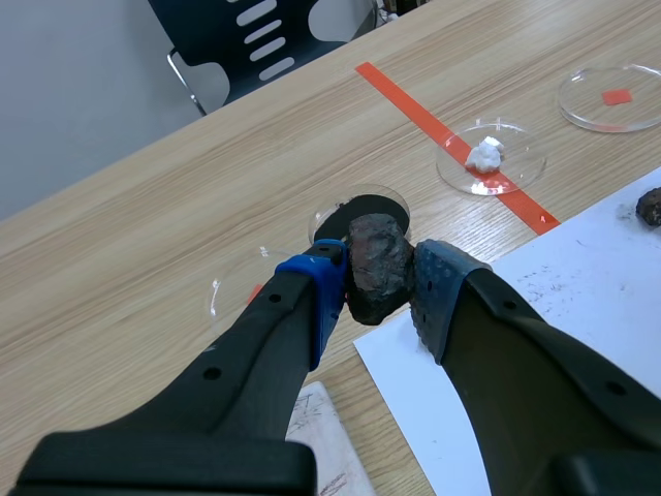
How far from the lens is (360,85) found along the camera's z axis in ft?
1.541

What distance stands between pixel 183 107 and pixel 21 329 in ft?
2.637

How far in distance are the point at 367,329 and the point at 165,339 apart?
0.168 metres

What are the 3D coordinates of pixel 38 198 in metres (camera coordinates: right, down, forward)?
(-0.682, -0.130, 0.927)

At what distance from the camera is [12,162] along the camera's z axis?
33.91 inches

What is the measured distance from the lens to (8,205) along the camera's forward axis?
89.5 cm

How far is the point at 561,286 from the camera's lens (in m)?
0.274

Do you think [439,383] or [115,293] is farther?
[115,293]

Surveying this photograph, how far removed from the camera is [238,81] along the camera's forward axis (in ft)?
3.498

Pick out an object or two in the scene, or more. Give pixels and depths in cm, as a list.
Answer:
- dark mineral (375,271): 12.1 cm

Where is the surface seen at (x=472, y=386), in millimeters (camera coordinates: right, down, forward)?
(37, 35, 108)

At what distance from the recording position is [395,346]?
0.280 meters

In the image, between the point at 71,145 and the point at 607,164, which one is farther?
the point at 71,145

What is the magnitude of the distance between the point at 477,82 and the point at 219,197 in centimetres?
29.4

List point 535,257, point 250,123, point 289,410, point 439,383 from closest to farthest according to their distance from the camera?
point 289,410 < point 439,383 < point 535,257 < point 250,123

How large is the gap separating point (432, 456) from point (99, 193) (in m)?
0.456

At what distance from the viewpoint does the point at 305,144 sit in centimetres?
43.4

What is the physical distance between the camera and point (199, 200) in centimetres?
42.5
